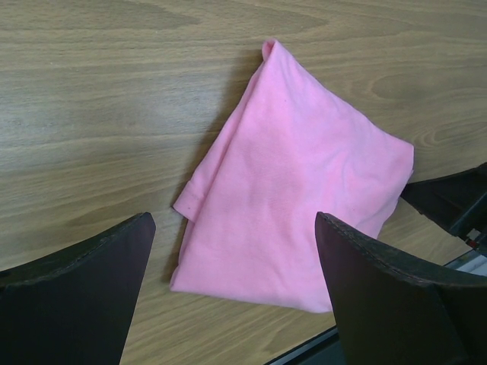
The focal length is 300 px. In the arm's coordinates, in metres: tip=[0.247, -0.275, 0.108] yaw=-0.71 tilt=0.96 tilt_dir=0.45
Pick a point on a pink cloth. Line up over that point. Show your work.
Pink cloth: pixel (294, 153)
Going straight down, the gripper lands at: (181, 204)
Error right in the image ~ 0.087 m
Error up in the image ~ 0.038 m
Image right, in the arm's axes = (cos(yaw), sin(yaw)) = (cos(-0.71), sin(-0.71)) = (0.758, -0.652)
Image up, in the arm's axes = (-sin(yaw), cos(yaw)) = (0.652, 0.758)
Move = error right * image right + error up * image up = 0.087 * (0.758, -0.652) + 0.038 * (0.652, 0.758) = (0.091, -0.028) m
Goal = tip + move = (0.247, -0.275) + (0.091, -0.028) = (0.338, -0.303) m
Length of the move = sqrt(0.091**2 + (-0.028)**2) = 0.095 m
Lined up already (within 0.02 m)? 0.095 >= 0.02, so no
